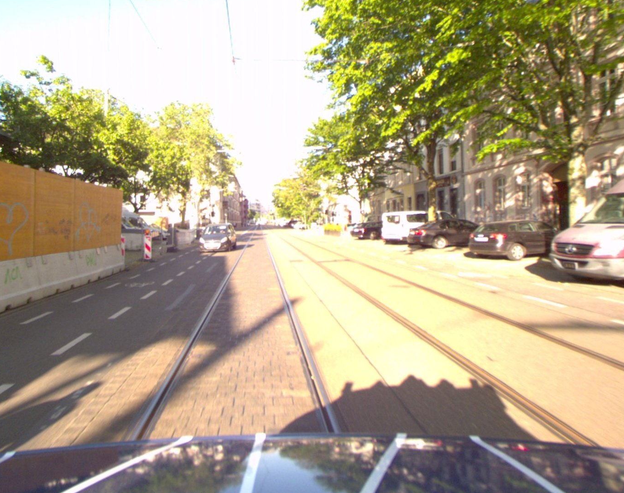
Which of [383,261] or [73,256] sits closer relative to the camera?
[73,256]

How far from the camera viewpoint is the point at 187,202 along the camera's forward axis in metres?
67.5

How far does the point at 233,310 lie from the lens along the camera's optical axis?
7944 millimetres

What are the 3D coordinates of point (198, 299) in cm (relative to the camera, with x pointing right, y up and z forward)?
(-264, -119, 916)

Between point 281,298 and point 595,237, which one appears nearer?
point 281,298

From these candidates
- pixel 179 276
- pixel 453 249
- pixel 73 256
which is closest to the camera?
pixel 73 256

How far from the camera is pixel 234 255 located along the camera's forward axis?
21.0 m

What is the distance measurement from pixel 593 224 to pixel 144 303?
1061 centimetres

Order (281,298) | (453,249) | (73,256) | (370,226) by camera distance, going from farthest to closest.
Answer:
(370,226)
(453,249)
(73,256)
(281,298)

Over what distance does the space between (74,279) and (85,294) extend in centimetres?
78

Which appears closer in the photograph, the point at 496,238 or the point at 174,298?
the point at 174,298

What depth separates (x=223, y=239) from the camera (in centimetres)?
2232

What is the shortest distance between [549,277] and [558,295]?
119 inches

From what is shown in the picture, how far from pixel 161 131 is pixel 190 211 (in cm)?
1859

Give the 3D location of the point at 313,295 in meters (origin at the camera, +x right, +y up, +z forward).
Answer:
(-0.07, -1.07, 9.37)

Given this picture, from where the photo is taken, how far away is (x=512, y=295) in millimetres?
9566

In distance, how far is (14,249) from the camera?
26.7 ft

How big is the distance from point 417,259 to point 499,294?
842 centimetres

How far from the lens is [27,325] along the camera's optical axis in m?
7.06

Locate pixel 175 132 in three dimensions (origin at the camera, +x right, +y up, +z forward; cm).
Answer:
(-2247, 1835, 6380)

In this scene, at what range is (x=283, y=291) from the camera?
10039 millimetres

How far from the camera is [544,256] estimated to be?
17.1 metres

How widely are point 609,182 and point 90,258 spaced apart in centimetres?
2043
